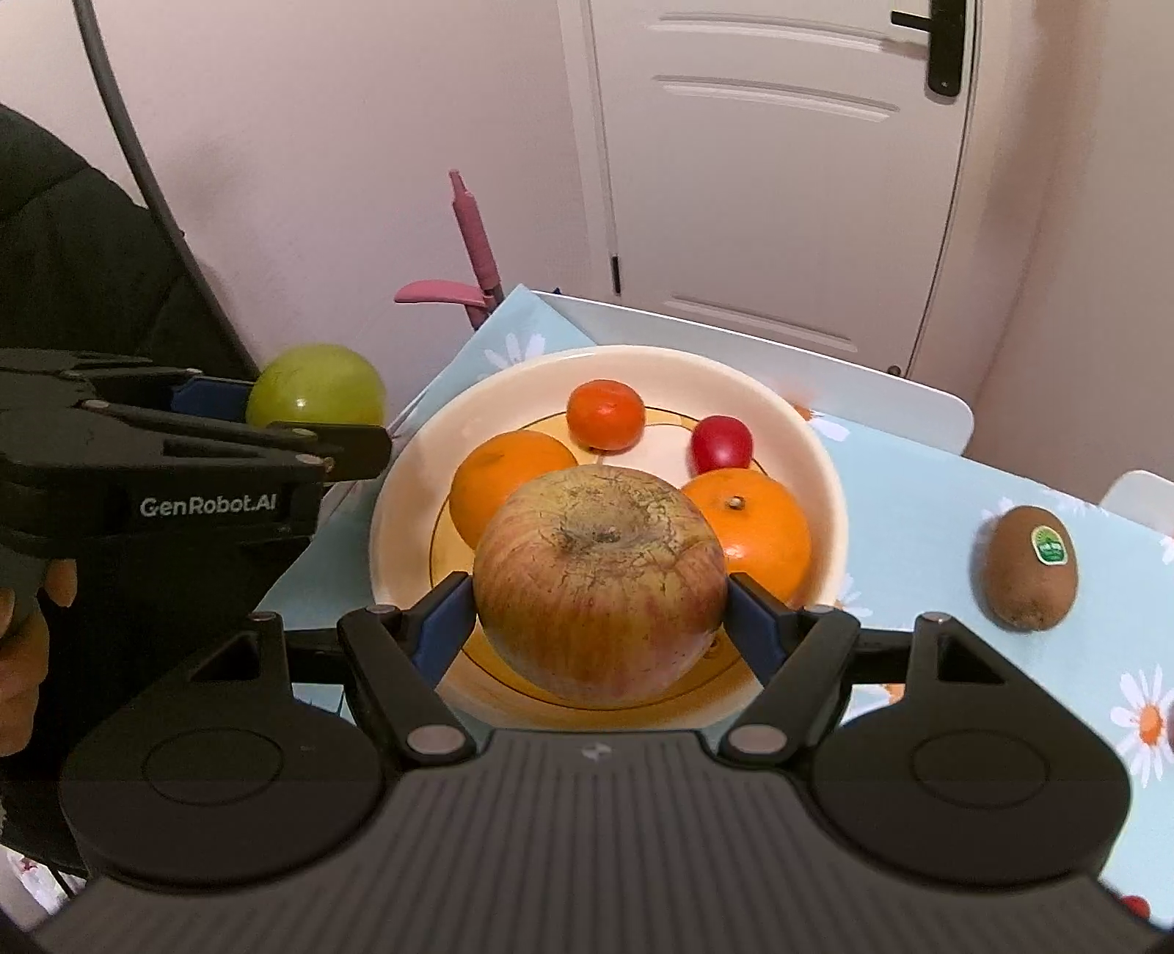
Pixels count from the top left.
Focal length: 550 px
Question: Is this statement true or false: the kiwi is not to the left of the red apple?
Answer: true

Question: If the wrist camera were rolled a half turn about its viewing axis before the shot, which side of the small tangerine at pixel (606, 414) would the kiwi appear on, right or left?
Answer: left

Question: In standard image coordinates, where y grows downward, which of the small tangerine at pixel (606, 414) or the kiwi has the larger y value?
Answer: the kiwi

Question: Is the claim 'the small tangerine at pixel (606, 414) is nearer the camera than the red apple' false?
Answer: yes

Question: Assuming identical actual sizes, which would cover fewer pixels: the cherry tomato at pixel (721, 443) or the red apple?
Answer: the cherry tomato

